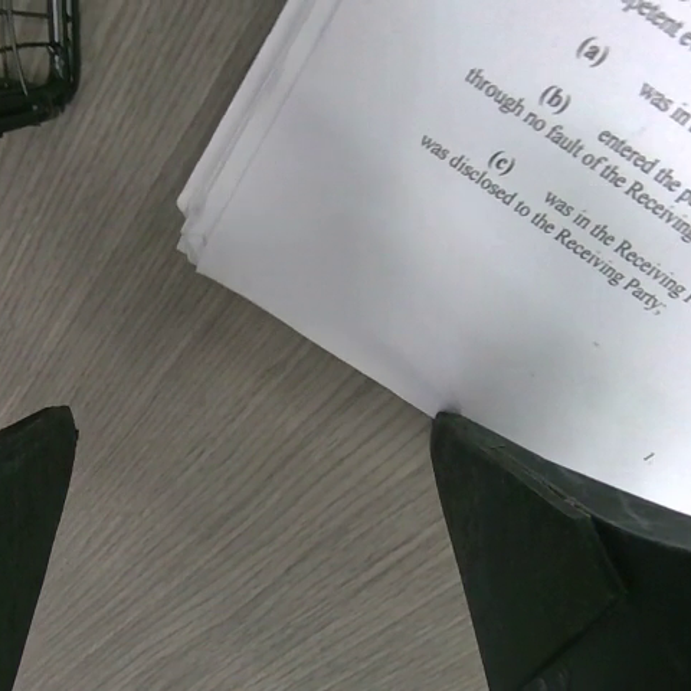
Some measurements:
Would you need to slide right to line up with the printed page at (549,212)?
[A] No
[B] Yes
[B]
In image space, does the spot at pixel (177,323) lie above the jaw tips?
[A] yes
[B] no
[A]
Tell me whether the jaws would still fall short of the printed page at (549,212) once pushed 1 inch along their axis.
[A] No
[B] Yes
[A]
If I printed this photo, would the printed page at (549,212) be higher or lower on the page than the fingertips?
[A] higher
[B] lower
[A]
